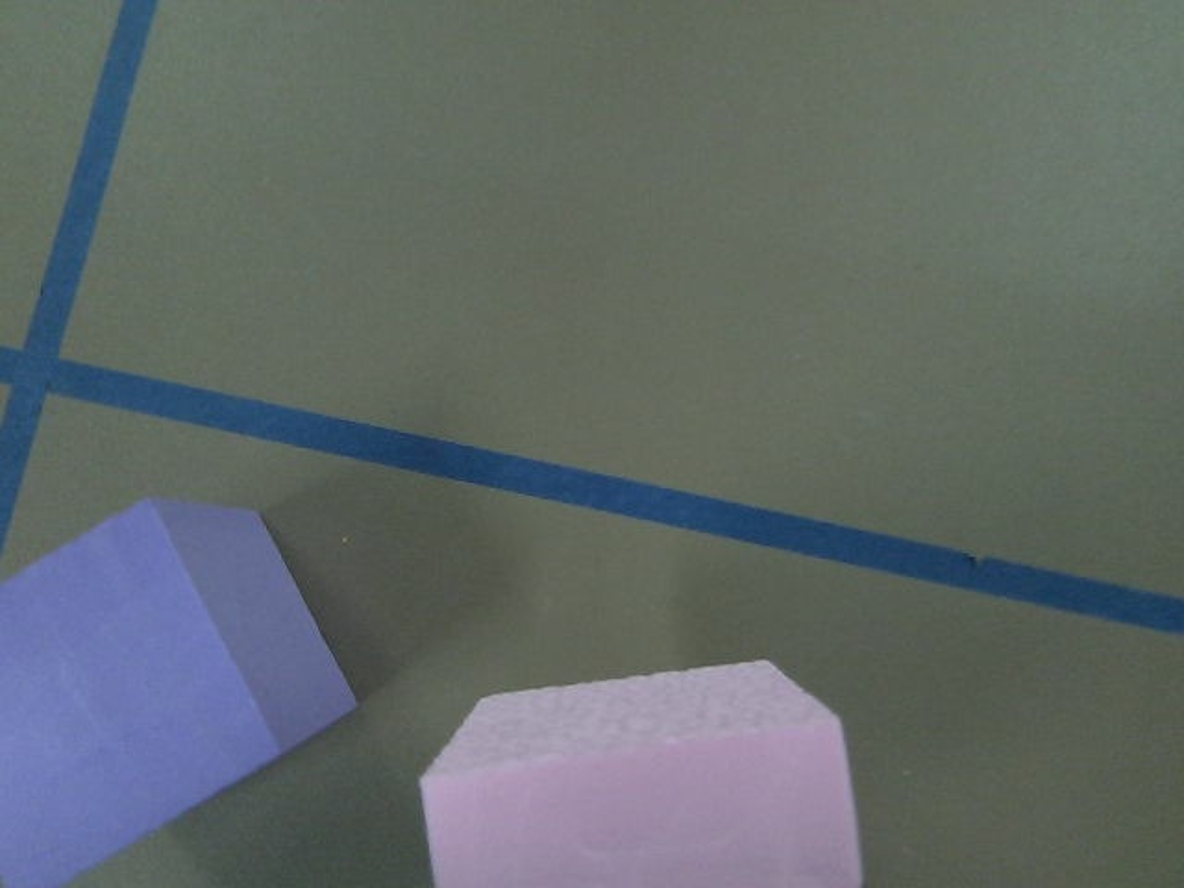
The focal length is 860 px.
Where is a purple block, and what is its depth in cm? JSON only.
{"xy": [143, 690], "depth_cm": 15.3}
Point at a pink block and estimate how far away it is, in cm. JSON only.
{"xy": [641, 787], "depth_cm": 11.5}
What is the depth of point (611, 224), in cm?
22.7
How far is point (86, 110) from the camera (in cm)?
22.8
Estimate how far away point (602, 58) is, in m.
0.231
